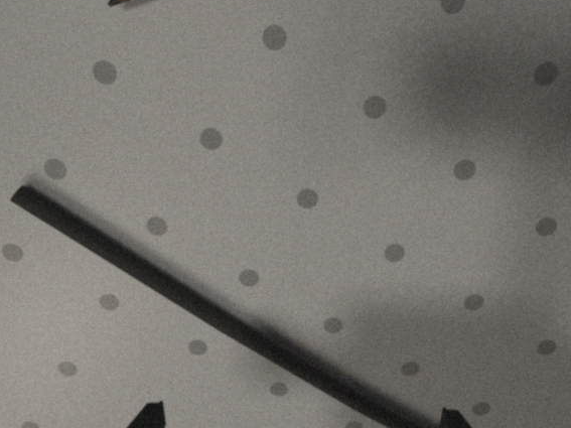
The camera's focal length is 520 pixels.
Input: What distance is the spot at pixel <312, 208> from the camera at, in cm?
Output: around 17.0 cm
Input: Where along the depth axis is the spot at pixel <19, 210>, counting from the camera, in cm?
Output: around 17.2 cm
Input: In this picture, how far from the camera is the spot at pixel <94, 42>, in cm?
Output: around 15.0 cm
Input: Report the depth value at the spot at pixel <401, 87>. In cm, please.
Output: around 15.4 cm
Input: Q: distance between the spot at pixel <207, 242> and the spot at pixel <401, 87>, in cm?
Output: around 8.0 cm
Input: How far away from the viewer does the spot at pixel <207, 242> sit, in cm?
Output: around 17.6 cm
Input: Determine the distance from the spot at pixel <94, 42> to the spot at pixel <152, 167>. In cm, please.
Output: around 4.0 cm
